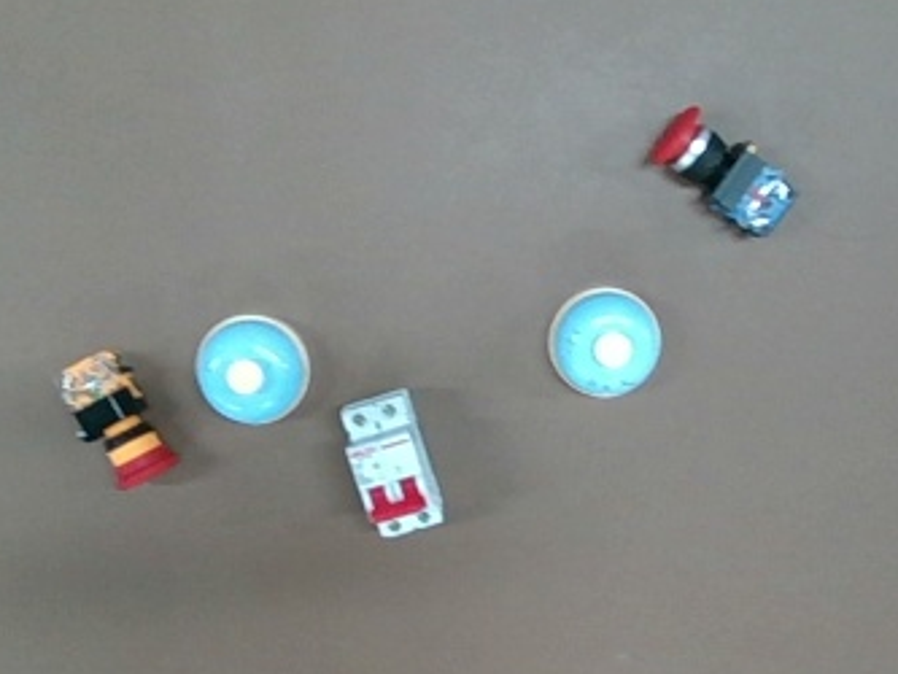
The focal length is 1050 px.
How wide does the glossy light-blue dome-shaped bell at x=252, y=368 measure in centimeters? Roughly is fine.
6cm
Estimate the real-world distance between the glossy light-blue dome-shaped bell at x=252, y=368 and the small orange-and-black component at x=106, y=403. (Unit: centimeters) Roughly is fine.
9cm
